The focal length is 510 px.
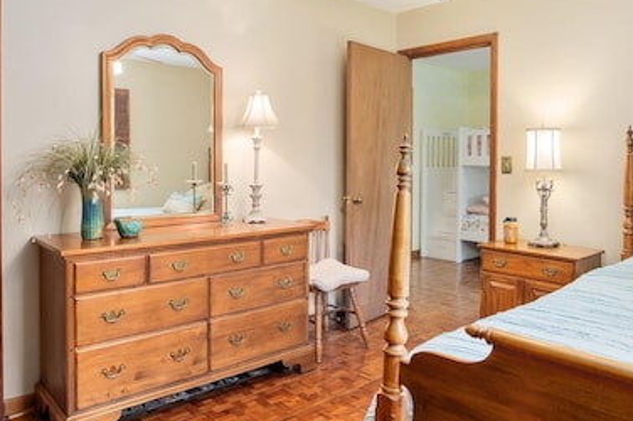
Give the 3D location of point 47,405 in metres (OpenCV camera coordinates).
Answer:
(-1.26, 0.90, 2.48)

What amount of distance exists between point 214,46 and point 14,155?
1.35 meters

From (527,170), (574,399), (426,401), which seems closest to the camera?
(574,399)

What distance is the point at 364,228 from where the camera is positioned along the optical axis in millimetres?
4066

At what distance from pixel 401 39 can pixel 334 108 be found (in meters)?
1.00

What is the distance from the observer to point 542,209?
3.48 m

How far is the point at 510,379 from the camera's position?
3.96ft

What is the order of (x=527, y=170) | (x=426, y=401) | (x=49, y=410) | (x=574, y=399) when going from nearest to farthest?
1. (x=574, y=399)
2. (x=426, y=401)
3. (x=49, y=410)
4. (x=527, y=170)

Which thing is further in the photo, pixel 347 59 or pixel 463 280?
pixel 463 280

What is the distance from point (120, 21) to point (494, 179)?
2777 millimetres

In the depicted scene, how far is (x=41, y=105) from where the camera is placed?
2559mm

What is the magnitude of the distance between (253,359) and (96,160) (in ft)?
4.48

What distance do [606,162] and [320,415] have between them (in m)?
2.37

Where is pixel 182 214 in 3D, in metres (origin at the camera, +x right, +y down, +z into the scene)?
(-0.82, 0.02, 3.13)

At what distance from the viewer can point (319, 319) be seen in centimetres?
331

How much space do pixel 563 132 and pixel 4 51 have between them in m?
3.40

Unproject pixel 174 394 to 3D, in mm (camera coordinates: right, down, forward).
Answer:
(-750, 957, 2787)

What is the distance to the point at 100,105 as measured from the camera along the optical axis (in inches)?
108

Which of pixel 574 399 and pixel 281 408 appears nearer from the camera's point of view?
pixel 574 399

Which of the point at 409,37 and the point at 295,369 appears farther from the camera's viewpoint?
the point at 409,37

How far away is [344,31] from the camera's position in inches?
156

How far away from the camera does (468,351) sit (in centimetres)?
163

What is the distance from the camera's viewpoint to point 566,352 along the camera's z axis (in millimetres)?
1097
